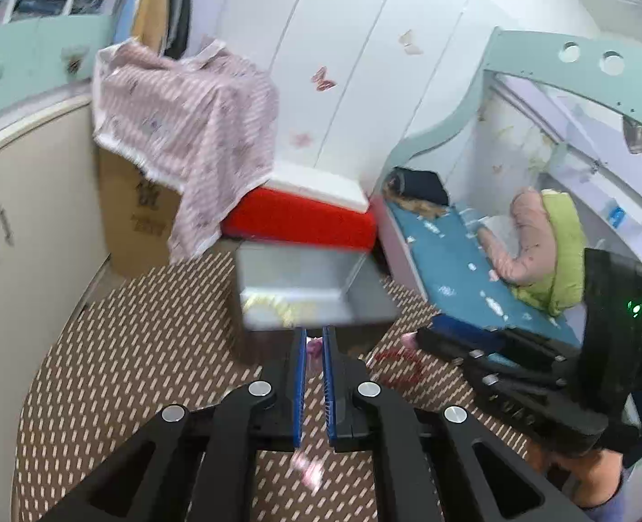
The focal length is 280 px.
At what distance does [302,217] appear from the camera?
1.35 meters

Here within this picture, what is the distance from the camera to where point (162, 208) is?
851mm

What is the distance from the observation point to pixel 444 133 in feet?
4.59

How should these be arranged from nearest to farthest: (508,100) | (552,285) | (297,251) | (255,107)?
(297,251)
(255,107)
(552,285)
(508,100)

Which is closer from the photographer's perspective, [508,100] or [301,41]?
[301,41]

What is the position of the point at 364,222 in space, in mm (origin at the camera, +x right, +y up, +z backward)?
(217, 193, -1388)

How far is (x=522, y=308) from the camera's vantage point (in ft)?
3.63

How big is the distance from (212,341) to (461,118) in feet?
5.53

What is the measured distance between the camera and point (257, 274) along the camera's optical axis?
0.956ft

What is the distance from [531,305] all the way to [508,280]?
0.21m

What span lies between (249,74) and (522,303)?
1.67 meters

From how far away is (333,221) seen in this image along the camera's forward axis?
137.8cm

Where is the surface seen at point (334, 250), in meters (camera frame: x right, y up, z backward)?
(0.014, 0.011, -0.299)

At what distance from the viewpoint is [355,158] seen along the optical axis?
5.035 ft

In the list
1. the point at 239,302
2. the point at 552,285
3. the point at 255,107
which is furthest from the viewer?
the point at 552,285

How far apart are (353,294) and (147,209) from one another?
86.6 centimetres

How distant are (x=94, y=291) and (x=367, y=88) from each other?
1.64 m

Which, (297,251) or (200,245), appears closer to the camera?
(297,251)

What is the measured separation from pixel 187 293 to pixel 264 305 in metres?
0.09

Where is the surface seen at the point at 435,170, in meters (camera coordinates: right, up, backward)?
(0.709, 0.560, -1.566)

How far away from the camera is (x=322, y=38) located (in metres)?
1.08

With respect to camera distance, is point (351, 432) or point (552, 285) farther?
point (552, 285)

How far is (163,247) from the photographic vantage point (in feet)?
3.12
